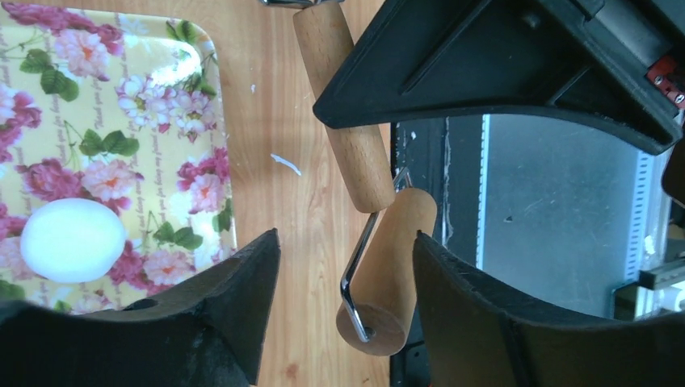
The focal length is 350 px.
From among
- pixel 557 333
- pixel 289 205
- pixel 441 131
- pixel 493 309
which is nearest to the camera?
pixel 557 333

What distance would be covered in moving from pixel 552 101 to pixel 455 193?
30.1cm

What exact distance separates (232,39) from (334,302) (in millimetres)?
265

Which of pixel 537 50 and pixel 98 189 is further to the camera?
pixel 98 189

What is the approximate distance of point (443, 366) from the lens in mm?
97

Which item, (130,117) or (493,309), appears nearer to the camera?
(493,309)

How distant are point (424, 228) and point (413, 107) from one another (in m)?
0.08

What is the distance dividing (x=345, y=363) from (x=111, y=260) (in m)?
0.25

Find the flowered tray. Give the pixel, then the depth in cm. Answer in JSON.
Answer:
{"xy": [121, 121], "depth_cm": 25.8}

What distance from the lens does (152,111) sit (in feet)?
0.87

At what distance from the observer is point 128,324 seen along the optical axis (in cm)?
4.6

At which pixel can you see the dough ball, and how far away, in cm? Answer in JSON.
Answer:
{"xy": [73, 239], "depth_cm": 22.9}

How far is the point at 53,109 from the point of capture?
9.45 inches

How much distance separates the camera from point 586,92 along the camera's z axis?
0.11 meters

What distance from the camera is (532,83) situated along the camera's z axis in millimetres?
116

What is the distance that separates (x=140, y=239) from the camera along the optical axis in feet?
0.90

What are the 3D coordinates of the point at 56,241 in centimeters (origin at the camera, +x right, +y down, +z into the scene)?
(-19.1, 2.9, 22.6)

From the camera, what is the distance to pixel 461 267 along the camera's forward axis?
10.3 centimetres

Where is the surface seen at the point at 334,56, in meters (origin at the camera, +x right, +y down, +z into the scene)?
(-0.006, -0.055, 0.135)
